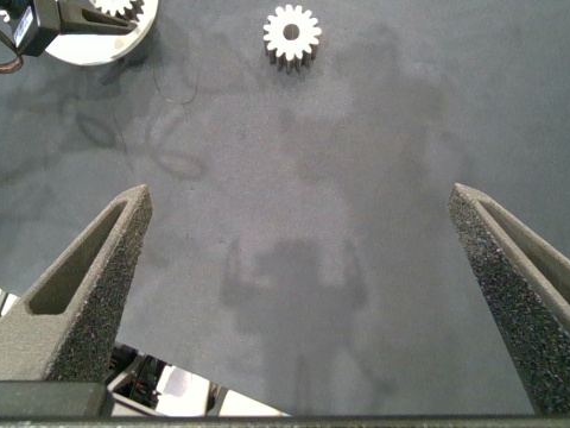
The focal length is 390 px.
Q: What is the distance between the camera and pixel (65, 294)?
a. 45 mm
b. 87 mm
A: b
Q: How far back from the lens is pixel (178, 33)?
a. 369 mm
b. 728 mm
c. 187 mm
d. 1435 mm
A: a
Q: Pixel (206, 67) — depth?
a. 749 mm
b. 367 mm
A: b
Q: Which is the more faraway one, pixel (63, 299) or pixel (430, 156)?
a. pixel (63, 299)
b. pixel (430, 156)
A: b
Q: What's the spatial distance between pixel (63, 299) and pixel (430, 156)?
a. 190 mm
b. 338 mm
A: b
